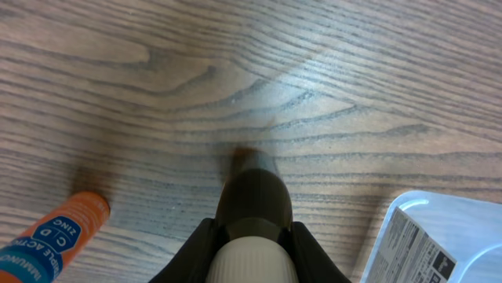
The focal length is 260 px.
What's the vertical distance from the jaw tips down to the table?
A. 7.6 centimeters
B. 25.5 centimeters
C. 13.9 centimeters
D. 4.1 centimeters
A
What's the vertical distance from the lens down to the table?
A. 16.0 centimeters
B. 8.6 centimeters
A
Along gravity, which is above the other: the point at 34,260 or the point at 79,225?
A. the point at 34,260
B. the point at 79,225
A
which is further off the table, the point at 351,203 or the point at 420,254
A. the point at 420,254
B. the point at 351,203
A
